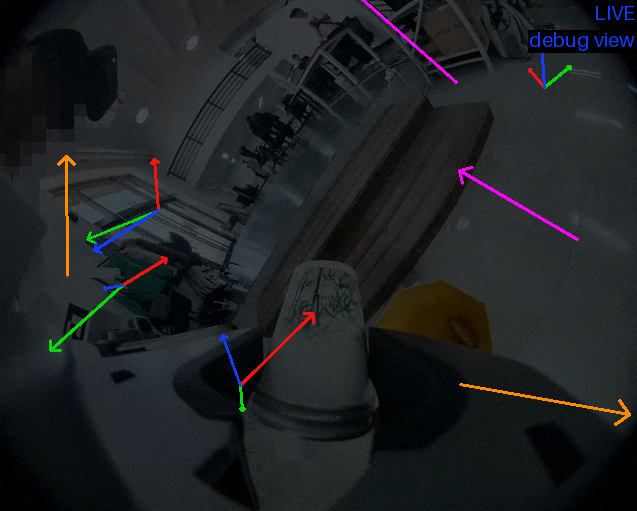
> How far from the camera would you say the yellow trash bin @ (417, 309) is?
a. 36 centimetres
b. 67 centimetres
a
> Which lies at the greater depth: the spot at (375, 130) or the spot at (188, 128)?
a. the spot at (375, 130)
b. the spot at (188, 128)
b
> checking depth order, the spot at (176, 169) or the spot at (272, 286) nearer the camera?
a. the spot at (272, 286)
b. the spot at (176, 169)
a
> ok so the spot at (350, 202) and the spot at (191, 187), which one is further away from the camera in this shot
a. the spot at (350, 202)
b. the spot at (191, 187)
b
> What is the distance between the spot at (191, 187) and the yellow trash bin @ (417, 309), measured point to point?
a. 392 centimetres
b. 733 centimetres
b
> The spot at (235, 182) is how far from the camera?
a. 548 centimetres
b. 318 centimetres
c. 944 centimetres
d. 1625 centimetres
a
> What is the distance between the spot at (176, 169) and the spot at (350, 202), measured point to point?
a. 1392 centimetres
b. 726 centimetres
b
